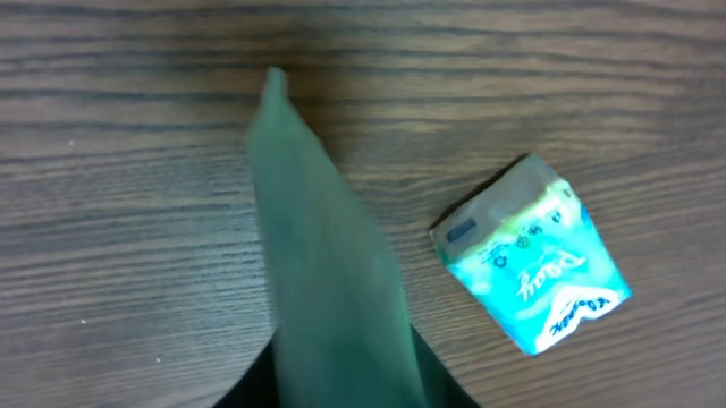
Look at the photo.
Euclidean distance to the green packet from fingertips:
7.2 centimetres.
